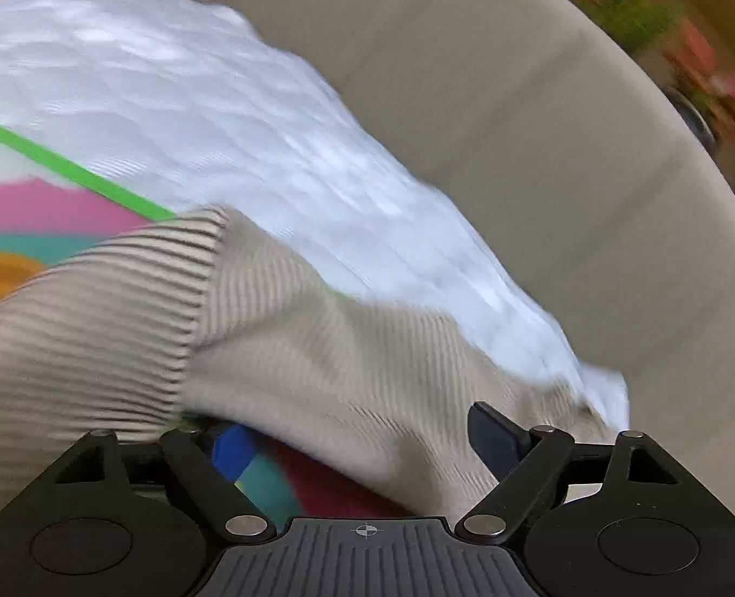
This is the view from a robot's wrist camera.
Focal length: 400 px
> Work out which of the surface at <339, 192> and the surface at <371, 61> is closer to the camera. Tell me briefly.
The surface at <339, 192>, by the look of it.
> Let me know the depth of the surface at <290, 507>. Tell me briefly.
Approximately 13.2 cm.
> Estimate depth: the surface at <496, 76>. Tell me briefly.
The camera is 42.1 cm from the surface at <496, 76>.
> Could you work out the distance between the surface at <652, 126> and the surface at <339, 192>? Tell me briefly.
Around 38.2 cm.
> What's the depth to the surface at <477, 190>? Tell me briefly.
It's roughly 47.2 cm from the lens.
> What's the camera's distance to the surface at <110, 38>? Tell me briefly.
Maybe 25.6 cm.
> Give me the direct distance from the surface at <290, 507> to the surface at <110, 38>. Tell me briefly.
My estimate is 39.5 cm.
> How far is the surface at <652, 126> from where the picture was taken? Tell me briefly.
Roughly 36.4 cm from the viewpoint.
